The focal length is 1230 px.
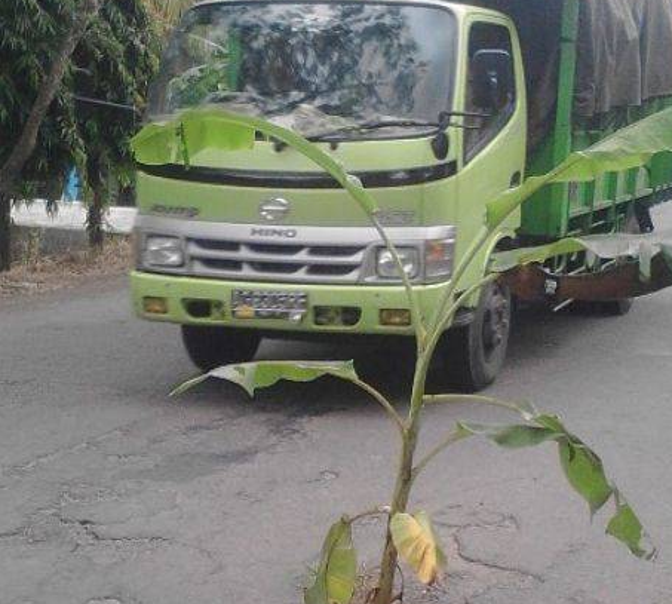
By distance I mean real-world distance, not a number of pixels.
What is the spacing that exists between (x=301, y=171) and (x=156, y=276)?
1080 mm

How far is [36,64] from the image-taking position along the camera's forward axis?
471 inches

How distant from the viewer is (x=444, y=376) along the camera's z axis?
24.6 feet

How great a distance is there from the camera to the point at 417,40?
22.9 feet

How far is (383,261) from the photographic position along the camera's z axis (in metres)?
6.62

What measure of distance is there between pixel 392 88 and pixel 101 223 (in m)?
8.07

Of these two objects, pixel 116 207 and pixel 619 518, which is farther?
pixel 116 207

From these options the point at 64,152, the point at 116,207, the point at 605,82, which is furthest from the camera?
the point at 116,207

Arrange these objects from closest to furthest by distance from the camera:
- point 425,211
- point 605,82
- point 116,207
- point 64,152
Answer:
point 425,211
point 605,82
point 64,152
point 116,207

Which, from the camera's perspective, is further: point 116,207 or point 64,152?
point 116,207

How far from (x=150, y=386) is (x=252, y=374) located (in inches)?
152

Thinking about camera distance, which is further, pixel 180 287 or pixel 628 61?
pixel 628 61

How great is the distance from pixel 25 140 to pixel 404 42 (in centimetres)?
634

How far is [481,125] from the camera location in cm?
703

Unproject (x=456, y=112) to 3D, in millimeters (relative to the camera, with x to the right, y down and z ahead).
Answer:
(658, -1040, 6685)

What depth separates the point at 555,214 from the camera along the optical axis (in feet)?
26.5

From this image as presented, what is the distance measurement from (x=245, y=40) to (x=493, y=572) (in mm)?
3784

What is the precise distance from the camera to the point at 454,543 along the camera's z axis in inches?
198

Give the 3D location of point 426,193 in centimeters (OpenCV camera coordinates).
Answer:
(48, -58, 655)

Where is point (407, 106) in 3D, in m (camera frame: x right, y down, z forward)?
(0.40, -1.09, 6.80)

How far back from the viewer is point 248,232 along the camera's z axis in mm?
6723

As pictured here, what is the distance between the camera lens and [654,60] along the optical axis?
33.1 ft

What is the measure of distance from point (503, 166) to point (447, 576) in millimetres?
3411
